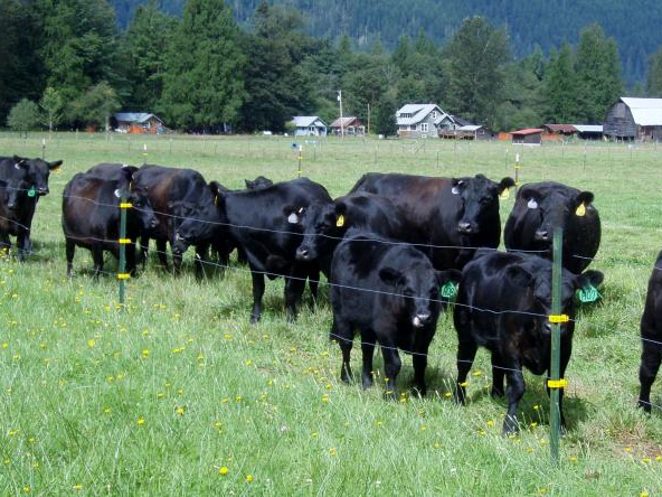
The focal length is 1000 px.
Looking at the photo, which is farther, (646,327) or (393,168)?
(393,168)

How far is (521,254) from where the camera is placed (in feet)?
28.6

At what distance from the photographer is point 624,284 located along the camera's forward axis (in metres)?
12.2

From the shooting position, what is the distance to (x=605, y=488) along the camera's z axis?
5.77m

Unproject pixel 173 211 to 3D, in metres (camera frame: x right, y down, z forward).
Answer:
(-2.22, -0.53, 14.22)

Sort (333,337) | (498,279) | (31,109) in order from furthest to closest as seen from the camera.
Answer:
(31,109) > (333,337) > (498,279)

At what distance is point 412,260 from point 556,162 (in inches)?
1574

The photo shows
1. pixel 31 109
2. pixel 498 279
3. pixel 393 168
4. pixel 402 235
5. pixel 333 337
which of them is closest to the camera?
pixel 498 279

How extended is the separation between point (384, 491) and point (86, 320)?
532cm

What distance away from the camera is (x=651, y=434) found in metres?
7.92

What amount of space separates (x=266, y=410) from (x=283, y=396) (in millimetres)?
442

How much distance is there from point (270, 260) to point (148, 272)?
2.94 meters

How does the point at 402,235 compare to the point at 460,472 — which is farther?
the point at 402,235

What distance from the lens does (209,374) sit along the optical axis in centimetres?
775

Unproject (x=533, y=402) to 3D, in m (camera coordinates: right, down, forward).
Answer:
(1.73, 1.31, 8.47)

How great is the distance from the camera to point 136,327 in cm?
961

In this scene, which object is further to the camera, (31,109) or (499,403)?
(31,109)

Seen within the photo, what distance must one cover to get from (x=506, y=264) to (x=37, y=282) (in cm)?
618

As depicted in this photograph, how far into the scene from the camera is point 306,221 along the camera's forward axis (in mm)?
11506

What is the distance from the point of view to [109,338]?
349 inches

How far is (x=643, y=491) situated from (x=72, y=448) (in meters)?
3.33

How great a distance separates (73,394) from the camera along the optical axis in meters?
6.99

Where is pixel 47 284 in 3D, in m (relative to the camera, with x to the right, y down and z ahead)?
(-3.39, 0.43, 12.10)
